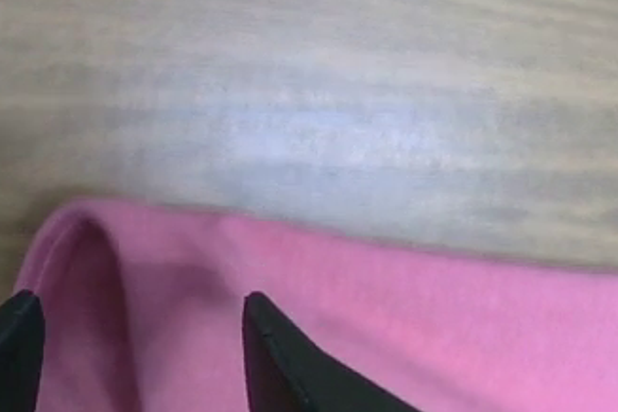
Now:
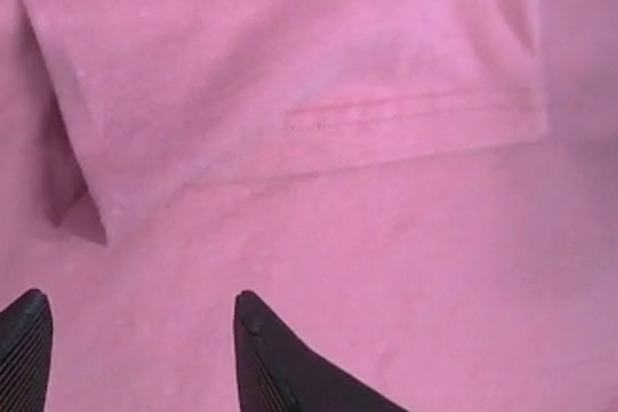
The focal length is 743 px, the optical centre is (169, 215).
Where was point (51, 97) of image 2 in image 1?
out of view
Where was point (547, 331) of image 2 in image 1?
out of view
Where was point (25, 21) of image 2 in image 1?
out of view
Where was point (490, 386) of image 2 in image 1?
out of view
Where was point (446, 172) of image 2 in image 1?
out of view
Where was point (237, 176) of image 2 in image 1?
out of view
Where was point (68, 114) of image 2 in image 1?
out of view
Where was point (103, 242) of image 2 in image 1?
out of view
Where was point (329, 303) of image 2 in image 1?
out of view
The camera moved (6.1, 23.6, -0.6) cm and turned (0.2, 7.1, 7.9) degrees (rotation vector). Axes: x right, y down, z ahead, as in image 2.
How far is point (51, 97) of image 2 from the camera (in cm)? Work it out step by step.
Same point in image 1: out of view, so can't triangulate
Depth ~ 22.3 cm
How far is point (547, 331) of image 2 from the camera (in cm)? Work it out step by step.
Same point in image 1: out of view, so can't triangulate
Depth ~ 32.4 cm
